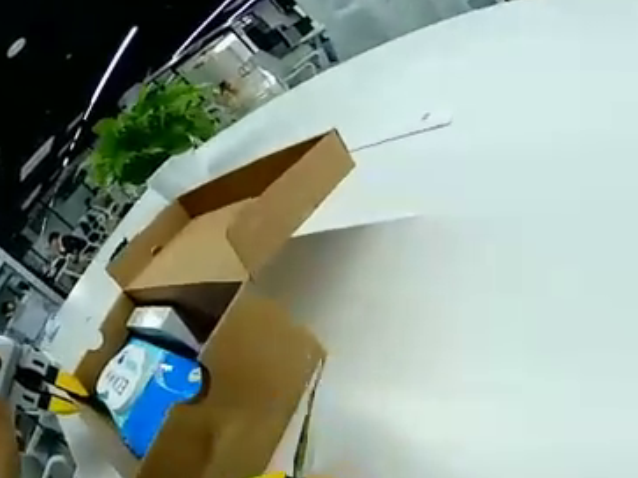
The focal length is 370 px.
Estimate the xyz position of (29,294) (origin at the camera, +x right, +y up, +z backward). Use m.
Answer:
(-1.976, -0.286, -1.949)

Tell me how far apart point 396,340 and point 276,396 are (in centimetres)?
9.0

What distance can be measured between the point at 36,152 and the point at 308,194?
5.61 metres

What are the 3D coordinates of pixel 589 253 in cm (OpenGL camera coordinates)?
(17.4, 0.0, -19.2)

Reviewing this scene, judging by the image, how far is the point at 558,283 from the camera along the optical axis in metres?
0.19

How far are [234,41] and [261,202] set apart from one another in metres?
5.36

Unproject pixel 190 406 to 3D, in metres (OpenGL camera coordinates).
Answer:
(-0.073, -0.094, -0.186)

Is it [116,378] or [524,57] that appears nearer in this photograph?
[116,378]

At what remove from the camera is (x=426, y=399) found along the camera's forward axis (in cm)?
19.5

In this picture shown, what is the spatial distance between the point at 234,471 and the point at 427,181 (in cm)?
30.3

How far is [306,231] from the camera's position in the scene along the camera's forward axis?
427mm

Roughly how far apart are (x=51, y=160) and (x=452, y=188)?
19.012 ft

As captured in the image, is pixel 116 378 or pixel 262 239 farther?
pixel 116 378

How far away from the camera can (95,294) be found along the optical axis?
1.05 metres

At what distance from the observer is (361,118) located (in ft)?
1.94

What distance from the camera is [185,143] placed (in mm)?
827

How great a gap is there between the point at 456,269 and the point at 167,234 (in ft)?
1.27

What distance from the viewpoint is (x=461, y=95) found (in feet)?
1.46

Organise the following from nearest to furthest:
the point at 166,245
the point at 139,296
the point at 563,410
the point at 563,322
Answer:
1. the point at 563,410
2. the point at 563,322
3. the point at 139,296
4. the point at 166,245

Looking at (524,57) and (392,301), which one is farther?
(524,57)

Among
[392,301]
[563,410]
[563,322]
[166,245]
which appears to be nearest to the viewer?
[563,410]

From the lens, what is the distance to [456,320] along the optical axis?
8.80 inches

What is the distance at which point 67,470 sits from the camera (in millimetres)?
881
